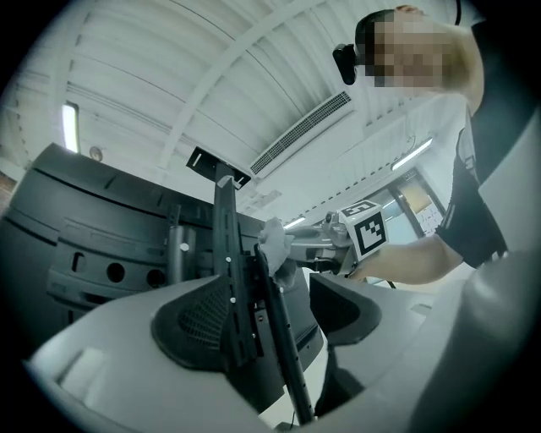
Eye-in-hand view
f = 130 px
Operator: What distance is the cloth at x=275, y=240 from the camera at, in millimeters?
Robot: The camera is 196 mm from the cloth at x=275, y=240.
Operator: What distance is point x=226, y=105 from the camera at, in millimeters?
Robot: The camera is 1025 mm from point x=226, y=105.
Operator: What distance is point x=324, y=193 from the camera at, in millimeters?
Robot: The camera is 2990 mm from point x=324, y=193.
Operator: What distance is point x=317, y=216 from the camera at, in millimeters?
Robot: The camera is 3607 mm from point x=317, y=216.
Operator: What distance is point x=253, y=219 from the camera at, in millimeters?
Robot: The camera is 625 mm from point x=253, y=219.
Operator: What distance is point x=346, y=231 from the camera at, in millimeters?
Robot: The camera is 180 mm from point x=346, y=231.
